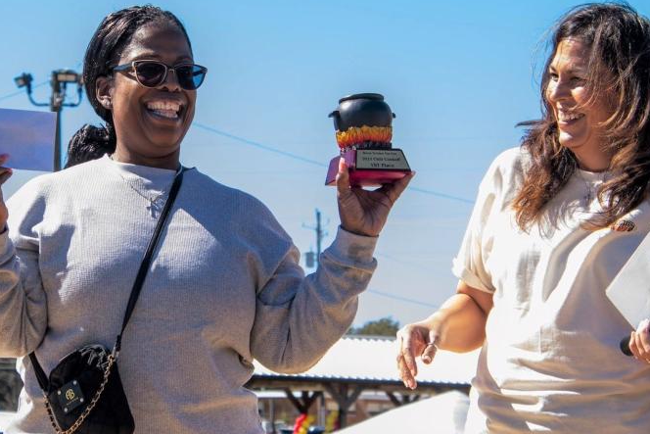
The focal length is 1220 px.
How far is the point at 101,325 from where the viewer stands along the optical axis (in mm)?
2775

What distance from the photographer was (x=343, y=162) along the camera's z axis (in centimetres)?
289

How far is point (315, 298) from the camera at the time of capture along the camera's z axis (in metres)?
2.92

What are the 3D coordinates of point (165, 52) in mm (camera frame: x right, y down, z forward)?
(-396, -409, 3044)

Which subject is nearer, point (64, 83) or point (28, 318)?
point (28, 318)

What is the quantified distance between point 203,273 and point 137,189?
31 centimetres

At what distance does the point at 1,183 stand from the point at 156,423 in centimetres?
64

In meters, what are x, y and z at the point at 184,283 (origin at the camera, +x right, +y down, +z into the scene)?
(-0.32, 0.15, 2.81)

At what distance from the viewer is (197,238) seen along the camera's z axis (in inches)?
115

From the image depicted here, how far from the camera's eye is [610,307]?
278 cm

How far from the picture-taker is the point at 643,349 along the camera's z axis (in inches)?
98.7

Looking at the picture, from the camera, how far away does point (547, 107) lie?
3.08 metres

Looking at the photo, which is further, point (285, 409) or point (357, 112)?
point (285, 409)

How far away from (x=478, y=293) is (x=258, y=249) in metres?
0.59

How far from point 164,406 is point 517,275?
879 mm

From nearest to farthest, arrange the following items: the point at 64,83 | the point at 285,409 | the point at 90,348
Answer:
1. the point at 90,348
2. the point at 64,83
3. the point at 285,409

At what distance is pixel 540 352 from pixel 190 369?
0.80 meters

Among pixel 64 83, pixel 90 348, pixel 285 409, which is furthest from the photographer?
pixel 285 409

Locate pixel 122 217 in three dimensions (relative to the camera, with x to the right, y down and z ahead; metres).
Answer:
(-0.48, 0.00, 2.91)

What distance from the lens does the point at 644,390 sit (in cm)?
274

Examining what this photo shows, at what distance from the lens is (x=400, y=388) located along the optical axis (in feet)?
94.9

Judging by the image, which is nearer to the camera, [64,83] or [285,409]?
[64,83]

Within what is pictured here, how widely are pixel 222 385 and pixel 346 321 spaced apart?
35cm
